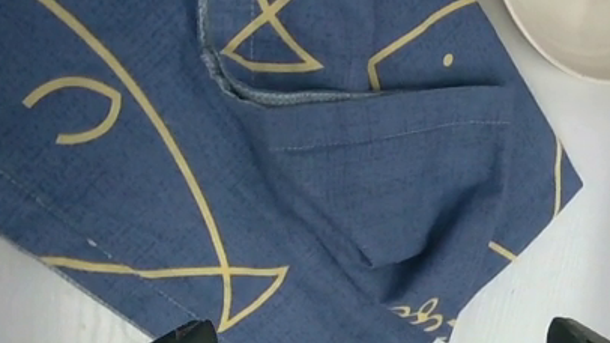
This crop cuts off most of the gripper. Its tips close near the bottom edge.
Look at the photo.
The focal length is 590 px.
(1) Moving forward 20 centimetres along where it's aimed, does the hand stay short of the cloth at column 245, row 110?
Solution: no
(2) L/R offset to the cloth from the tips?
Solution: 5.8 centimetres left
